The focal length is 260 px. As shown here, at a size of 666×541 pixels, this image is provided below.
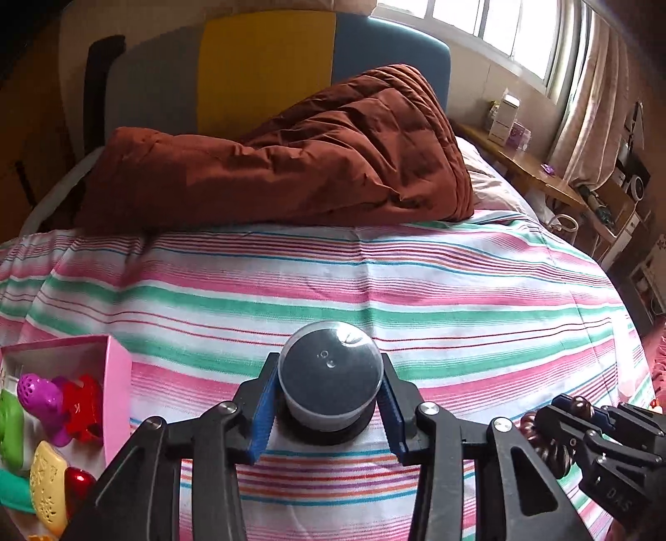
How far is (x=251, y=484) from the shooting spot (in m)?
0.106

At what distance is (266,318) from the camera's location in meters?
0.175

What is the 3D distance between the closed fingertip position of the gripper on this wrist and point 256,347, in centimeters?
5.5

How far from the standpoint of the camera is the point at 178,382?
5.31 inches

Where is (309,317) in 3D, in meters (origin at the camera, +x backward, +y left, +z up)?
(-0.180, 0.013, -0.019)

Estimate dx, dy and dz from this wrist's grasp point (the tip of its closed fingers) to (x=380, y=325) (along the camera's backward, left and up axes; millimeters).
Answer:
(-52, -39, 10)

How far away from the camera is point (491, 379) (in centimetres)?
16.4

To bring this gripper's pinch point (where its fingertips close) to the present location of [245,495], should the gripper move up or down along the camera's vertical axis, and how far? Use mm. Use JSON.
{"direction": "down", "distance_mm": 77}

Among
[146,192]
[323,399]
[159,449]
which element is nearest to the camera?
[159,449]

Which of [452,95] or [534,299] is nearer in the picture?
[534,299]

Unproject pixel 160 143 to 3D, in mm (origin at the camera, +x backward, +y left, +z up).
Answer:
(-158, 143, 126)

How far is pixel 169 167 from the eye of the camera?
161 mm

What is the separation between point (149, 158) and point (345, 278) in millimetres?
197

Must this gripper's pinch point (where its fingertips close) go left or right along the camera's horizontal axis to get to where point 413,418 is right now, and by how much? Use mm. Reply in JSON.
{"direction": "right", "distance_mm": 28}

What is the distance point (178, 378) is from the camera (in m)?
0.136

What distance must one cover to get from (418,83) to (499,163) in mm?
510

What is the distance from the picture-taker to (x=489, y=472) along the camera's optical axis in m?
0.049

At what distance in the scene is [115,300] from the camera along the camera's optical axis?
16.6 cm

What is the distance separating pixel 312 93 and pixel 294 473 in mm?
760

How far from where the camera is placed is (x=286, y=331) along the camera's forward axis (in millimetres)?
171

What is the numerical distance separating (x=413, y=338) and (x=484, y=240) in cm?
17.0

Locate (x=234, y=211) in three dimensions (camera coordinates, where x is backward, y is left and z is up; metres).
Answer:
(-0.203, 0.080, 0.068)

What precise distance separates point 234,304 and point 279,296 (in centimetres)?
3.4

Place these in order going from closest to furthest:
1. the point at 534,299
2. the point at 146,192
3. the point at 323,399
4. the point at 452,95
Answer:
1. the point at 323,399
2. the point at 146,192
3. the point at 534,299
4. the point at 452,95

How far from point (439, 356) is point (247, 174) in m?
0.206

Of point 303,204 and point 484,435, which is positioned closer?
point 484,435
